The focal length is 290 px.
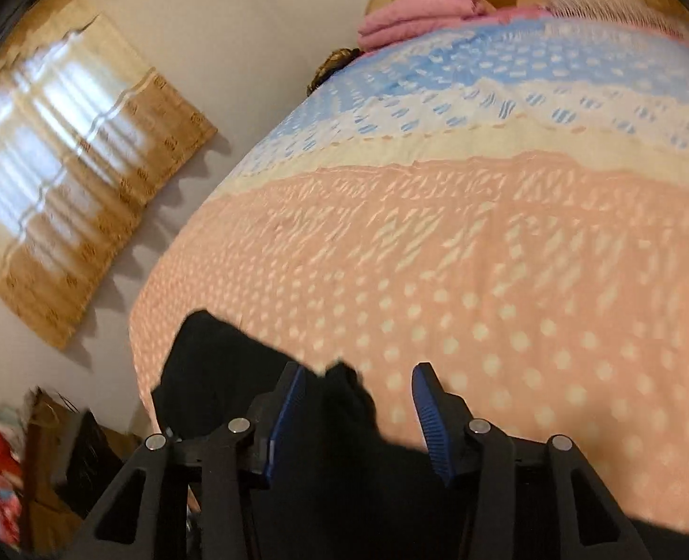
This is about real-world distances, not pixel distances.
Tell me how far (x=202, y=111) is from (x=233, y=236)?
144.2 cm

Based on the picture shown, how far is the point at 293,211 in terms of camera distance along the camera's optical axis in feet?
1.231

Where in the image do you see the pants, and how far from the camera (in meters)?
(334, 441), 0.158 meters

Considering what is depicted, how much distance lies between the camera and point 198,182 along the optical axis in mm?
1448

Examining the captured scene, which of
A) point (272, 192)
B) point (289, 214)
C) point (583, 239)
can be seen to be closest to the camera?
point (583, 239)

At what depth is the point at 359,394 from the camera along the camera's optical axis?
0.537ft

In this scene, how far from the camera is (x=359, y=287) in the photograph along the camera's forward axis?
0.227 m

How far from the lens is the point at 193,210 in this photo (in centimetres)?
147.2

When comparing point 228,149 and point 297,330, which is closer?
point 297,330

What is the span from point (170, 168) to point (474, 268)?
5.275 ft

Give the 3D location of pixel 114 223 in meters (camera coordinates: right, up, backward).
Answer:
(-1.156, 0.295, -1.090)

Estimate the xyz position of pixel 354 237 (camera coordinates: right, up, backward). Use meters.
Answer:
(0.009, 0.040, -0.273)

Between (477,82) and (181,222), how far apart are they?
1.561 metres

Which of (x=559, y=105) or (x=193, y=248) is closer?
(x=559, y=105)

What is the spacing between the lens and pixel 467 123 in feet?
0.944

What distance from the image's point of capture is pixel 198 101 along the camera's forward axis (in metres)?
1.304

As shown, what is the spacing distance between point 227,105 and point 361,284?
1785 millimetres

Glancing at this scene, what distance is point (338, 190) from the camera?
1.122 ft
